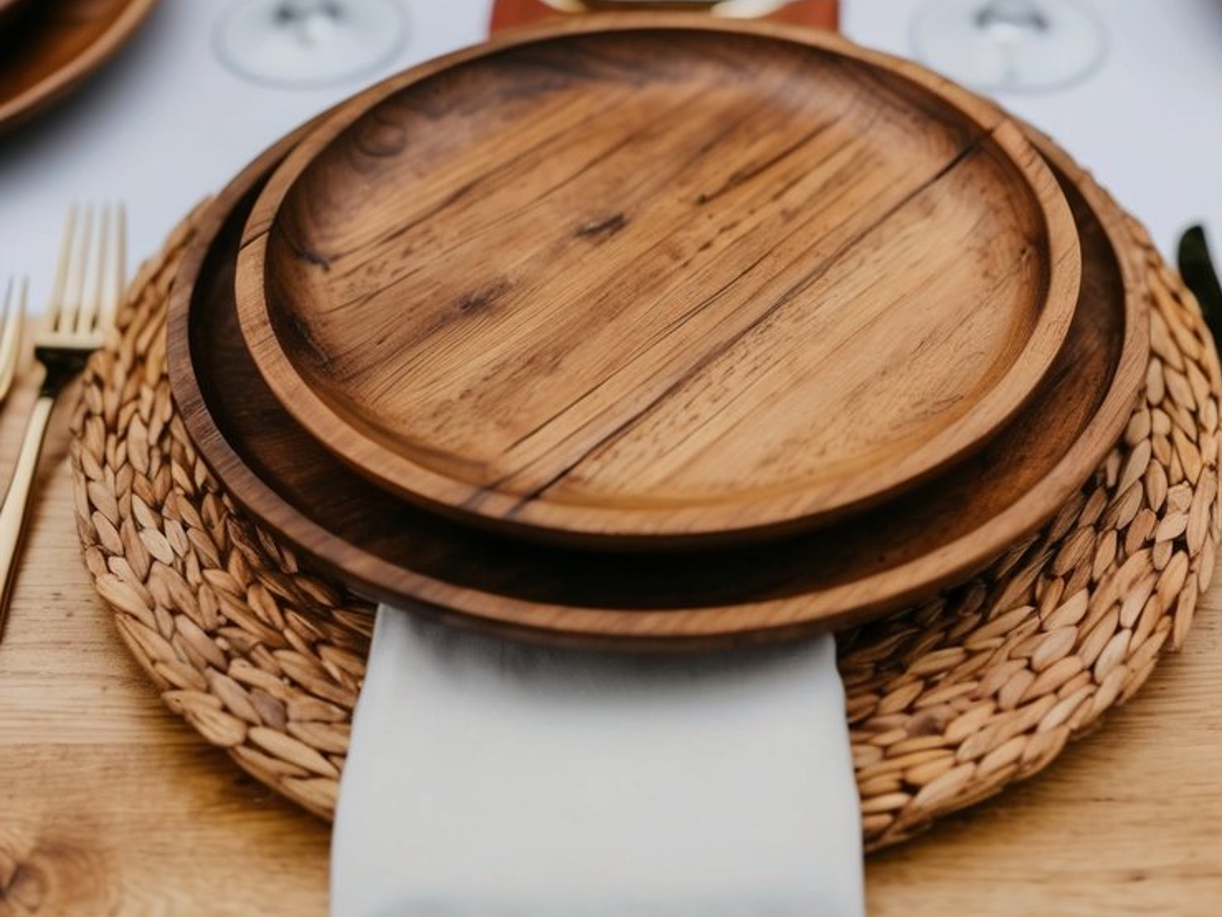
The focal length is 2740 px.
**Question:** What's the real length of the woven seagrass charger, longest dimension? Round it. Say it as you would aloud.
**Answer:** twenty-nine centimetres

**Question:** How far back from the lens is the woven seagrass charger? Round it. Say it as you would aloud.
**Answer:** seventy-two centimetres

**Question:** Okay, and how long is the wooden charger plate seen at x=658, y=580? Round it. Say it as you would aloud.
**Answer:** twenty-three centimetres

